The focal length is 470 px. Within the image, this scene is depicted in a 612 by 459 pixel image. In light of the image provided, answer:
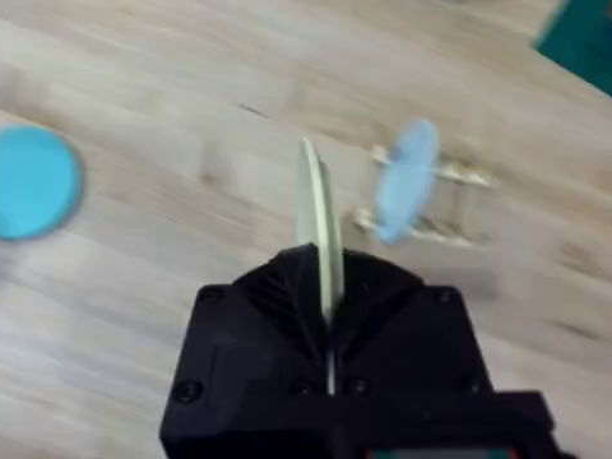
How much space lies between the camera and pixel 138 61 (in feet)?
1.62

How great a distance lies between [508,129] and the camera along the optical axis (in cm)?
48.2

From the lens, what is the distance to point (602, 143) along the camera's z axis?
18.85 inches

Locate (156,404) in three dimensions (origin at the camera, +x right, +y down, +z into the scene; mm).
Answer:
(-143, 168, 455)

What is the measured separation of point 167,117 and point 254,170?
106 mm

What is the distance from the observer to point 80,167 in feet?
1.58

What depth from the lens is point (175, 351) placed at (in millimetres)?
460

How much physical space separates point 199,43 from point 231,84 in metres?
0.06

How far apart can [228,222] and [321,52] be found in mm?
205

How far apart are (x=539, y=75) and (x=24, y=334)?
1.924 ft

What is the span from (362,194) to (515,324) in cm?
20.2

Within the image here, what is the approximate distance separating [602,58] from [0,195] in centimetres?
63.9

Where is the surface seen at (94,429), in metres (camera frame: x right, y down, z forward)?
(-0.199, 0.189, 0.452)

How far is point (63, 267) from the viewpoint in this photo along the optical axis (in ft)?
1.54

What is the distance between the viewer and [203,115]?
1.597 feet

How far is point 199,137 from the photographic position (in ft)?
1.59

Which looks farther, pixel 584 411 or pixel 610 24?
pixel 610 24

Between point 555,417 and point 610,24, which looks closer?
point 555,417

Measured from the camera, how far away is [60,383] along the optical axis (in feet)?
1.50

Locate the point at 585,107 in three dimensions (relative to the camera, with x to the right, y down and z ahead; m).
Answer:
(0.298, -0.130, 0.483)
